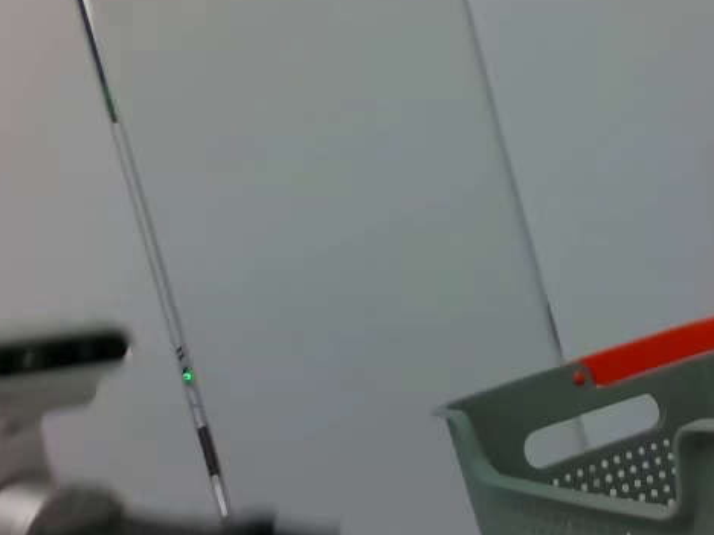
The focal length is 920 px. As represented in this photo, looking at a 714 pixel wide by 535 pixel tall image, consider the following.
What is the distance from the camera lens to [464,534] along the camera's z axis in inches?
34.62

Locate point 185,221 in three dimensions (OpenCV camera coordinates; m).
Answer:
(-0.154, -0.041, 0.845)

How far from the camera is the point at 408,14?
0.919m

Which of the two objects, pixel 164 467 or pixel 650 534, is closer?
pixel 650 534

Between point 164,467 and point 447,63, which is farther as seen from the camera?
point 447,63

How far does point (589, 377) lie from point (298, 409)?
302 millimetres

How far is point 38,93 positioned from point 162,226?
0.501ft

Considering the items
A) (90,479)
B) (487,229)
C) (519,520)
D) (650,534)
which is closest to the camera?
(650,534)

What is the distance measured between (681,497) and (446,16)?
2.210 feet

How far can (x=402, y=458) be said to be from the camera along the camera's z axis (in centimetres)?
87.3

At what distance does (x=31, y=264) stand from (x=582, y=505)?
1.816 ft

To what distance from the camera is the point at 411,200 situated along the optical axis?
0.902 meters

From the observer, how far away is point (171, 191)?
2.771 feet

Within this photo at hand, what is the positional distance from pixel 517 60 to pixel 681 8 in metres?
0.218

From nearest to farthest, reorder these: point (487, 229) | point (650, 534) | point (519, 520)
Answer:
point (650, 534), point (519, 520), point (487, 229)

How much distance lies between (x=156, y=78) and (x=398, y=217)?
0.842 feet

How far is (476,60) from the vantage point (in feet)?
3.070

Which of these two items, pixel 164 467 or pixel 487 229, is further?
pixel 487 229

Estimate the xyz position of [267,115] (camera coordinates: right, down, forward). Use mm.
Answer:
(-83, -143, 874)

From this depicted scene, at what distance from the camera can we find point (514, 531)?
51.5 cm

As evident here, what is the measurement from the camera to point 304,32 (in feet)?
2.920

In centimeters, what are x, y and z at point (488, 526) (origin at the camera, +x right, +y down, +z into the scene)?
(7.9, 15.6, 55.3)

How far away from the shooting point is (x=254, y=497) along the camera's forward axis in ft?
2.741
